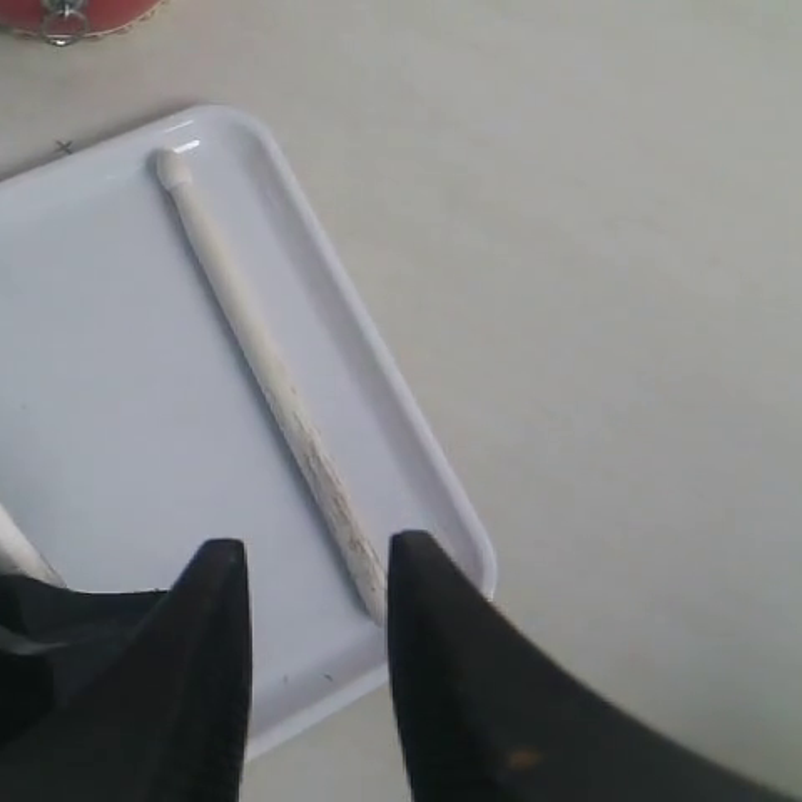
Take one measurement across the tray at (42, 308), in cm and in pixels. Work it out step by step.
Physical span ~ 26.5 cm
Edges: (34, 171), (329, 712)
Span in the image = sqrt((329 - 34)**2 + (712 - 171)**2) = 616 px
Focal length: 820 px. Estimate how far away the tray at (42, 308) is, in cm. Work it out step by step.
Distance = focal length * physical span / span in the image = 820 * 26.5 / 616 = 35.3 cm
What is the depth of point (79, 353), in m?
0.362
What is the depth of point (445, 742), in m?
0.082
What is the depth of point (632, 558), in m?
0.366
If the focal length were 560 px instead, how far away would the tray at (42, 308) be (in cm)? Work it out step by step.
Distance = focal length * physical span / span in the image = 560 * 26.5 / 616 = 24.1 cm
